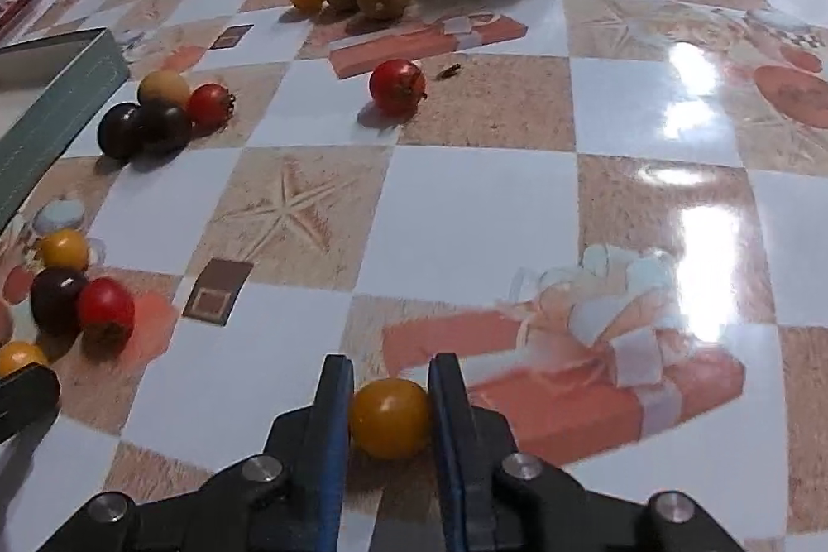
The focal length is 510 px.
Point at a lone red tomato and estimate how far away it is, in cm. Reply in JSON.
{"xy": [397, 86], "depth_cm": 18.8}
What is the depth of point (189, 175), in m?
0.20
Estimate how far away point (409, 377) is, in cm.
13.6
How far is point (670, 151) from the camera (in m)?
0.16
